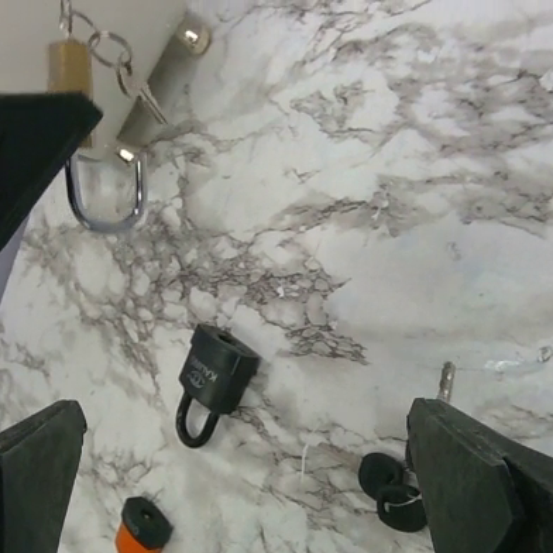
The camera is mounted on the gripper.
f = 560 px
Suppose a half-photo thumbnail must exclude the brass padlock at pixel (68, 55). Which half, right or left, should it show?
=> right
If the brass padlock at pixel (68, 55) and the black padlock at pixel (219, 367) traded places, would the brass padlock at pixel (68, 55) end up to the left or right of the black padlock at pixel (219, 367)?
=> right
